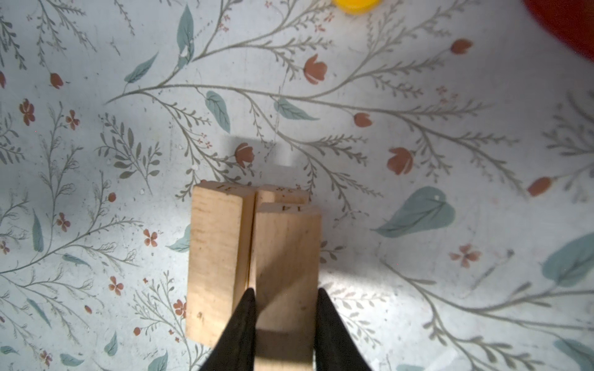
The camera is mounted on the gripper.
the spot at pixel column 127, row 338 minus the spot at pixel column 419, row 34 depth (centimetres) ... 8
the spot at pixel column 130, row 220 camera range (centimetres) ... 14
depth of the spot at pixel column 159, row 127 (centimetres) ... 13
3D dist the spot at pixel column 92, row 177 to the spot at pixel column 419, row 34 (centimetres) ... 21
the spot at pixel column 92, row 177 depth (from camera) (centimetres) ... 15
